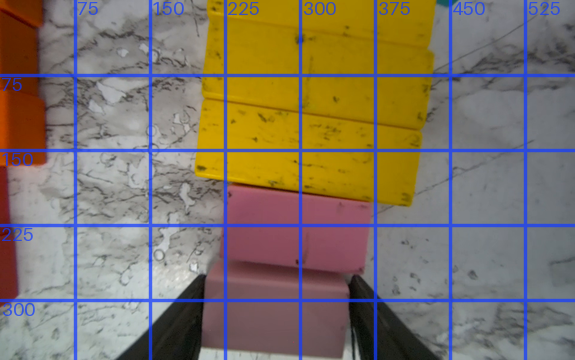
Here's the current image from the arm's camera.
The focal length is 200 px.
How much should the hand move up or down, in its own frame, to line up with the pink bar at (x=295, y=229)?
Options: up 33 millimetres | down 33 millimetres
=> up 33 millimetres
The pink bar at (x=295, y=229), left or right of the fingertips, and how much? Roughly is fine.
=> Right 5 millimetres.
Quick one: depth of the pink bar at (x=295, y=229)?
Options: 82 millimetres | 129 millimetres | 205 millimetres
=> 82 millimetres
